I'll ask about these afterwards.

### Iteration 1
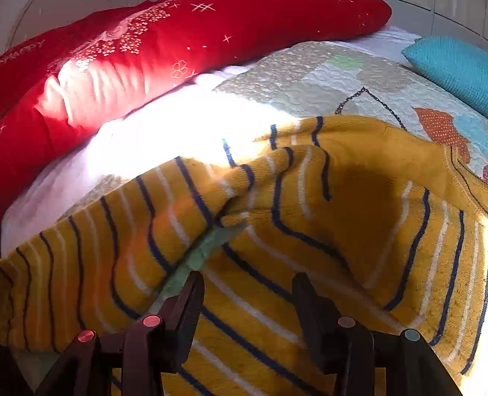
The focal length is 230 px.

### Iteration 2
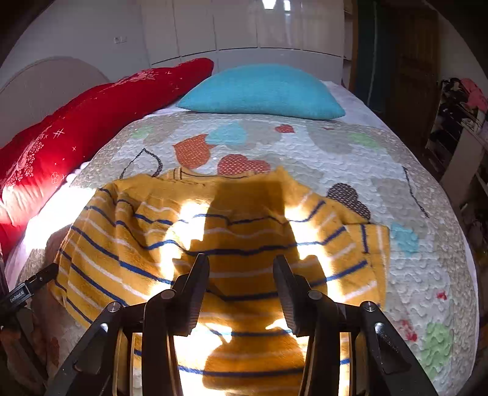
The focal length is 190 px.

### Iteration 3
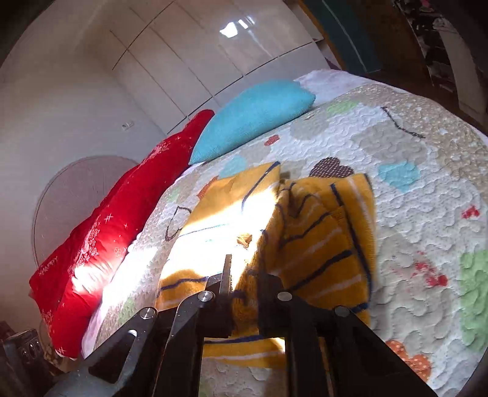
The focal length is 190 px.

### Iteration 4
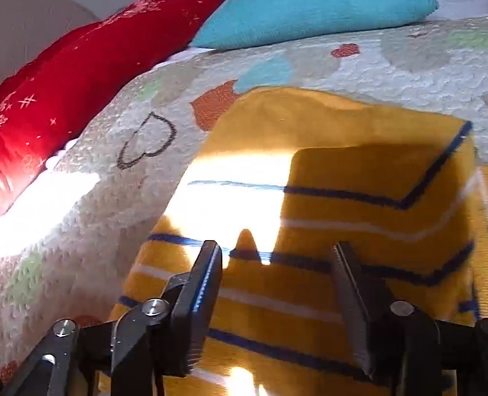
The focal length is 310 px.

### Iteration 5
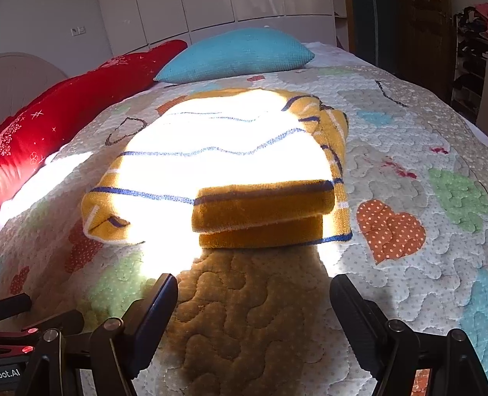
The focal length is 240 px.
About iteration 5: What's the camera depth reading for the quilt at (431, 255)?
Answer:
In camera coordinates, the quilt at (431, 255) has a depth of 12.8 cm.
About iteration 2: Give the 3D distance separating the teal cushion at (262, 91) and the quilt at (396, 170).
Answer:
The real-world distance between the teal cushion at (262, 91) and the quilt at (396, 170) is approximately 35.1 cm.
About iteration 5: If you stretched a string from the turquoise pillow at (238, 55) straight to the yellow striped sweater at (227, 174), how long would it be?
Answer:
The distance separating the turquoise pillow at (238, 55) and the yellow striped sweater at (227, 174) is roughly 52.9 cm.
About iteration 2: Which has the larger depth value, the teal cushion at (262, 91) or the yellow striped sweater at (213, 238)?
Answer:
As for the teal cushion at (262, 91) and the yellow striped sweater at (213, 238), the farther away is the teal cushion.
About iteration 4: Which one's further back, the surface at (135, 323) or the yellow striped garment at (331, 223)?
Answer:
Between the surface at (135, 323) and the yellow striped garment at (331, 223), the object deeper in the scene is the yellow striped garment at (331, 223).
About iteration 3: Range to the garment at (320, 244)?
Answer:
Looking through the camera, the garment at (320, 244) is about 14.3 cm away.
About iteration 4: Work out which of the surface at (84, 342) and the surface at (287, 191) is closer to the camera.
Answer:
Of the two, the surface at (84, 342) and the surface at (287, 191), the one nearest the camera is the surface at (84, 342).
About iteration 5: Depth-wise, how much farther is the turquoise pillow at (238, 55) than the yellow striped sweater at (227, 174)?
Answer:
Relative to the yellow striped sweater at (227, 174), the turquoise pillow at (238, 55) is further back by 38.7 cm.
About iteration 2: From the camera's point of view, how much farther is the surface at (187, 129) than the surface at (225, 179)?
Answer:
The extra depth of the surface at (187, 129) over the surface at (225, 179) is 14.5 cm.
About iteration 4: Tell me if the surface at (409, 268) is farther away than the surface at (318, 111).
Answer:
nope
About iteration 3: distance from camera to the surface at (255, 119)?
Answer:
The surface at (255, 119) is at a depth of 47.1 cm.
